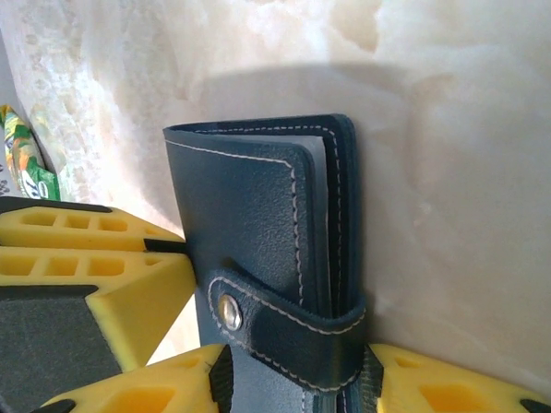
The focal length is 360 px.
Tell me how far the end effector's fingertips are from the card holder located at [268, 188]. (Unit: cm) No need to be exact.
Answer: 5
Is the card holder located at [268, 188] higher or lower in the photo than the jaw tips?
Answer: higher
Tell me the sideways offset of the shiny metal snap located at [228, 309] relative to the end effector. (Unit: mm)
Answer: left by 20
